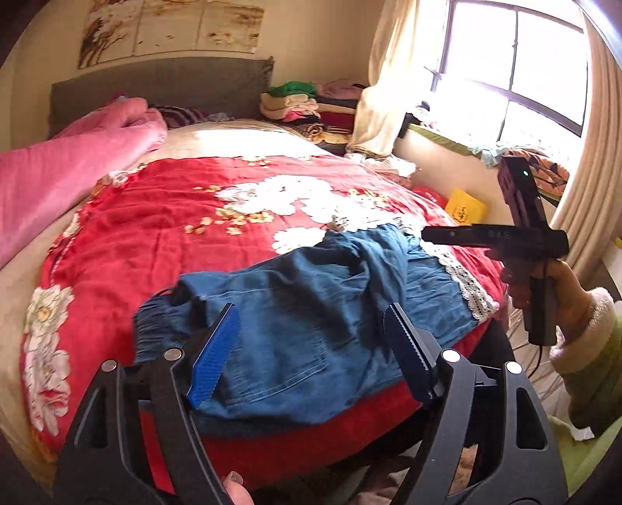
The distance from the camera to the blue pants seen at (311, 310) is 24 cm.
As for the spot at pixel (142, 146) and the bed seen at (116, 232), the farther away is the spot at pixel (142, 146).
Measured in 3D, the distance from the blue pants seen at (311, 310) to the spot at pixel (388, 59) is 211 cm.
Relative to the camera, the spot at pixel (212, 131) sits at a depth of 118 cm.
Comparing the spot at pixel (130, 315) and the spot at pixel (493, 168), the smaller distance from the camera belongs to the spot at pixel (130, 315).
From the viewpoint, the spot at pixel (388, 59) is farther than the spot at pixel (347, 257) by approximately 114 cm.
